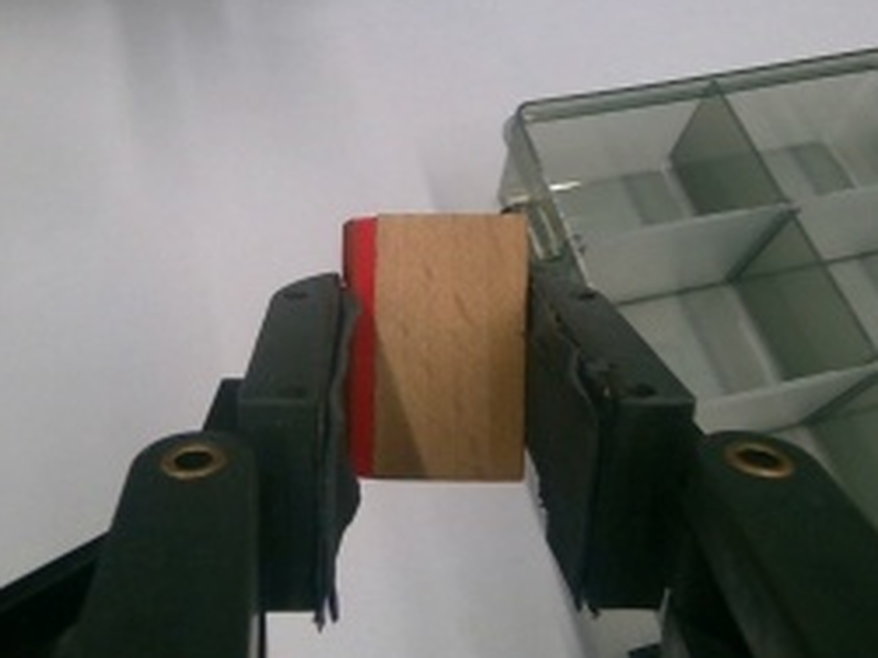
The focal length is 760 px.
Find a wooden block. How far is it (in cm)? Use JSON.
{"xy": [435, 264], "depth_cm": 8.9}
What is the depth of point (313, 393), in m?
0.07
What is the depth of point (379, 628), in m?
0.19
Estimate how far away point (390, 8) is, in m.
0.30
